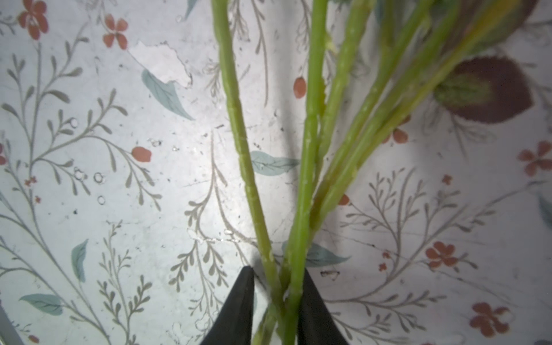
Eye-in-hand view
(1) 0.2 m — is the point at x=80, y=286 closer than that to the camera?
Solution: yes
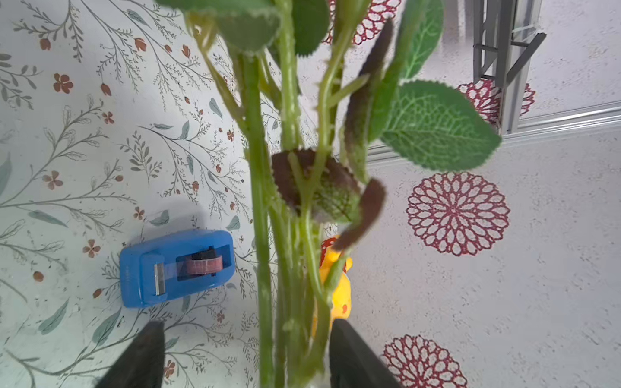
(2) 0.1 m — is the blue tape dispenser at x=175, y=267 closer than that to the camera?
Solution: no
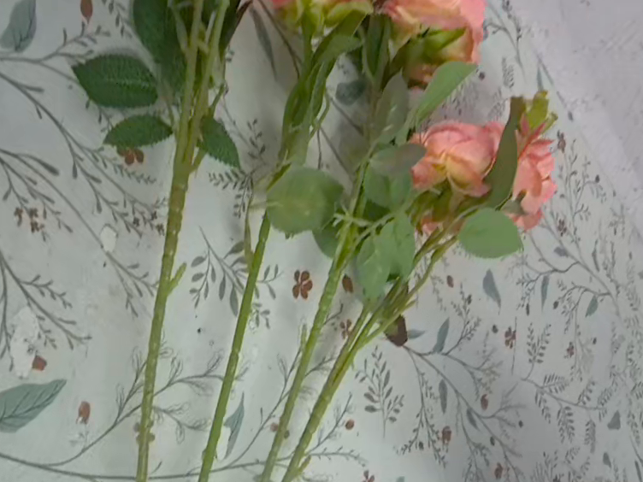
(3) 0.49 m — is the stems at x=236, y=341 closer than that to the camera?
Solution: yes
